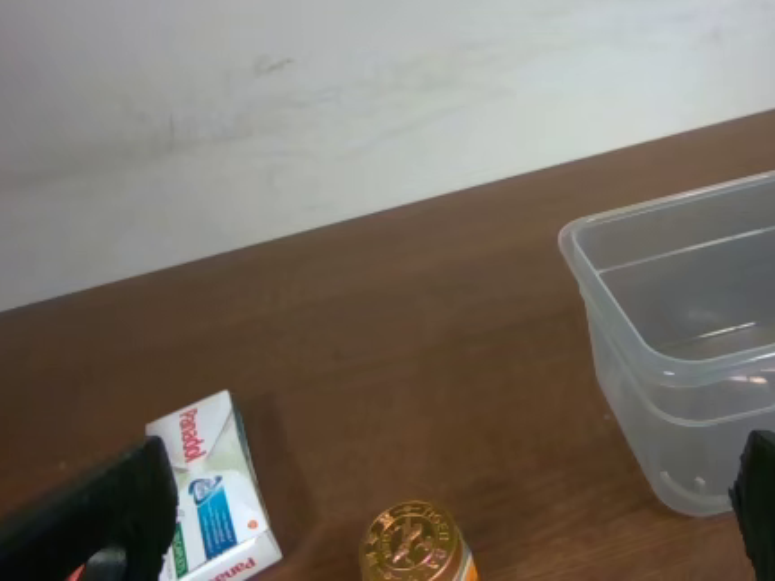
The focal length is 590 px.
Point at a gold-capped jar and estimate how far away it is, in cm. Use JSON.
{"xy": [413, 547], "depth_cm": 21.8}
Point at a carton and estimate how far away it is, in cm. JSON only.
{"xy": [226, 547], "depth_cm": 26.5}
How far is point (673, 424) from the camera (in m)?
0.223
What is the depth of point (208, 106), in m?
0.555
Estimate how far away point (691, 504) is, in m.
0.254
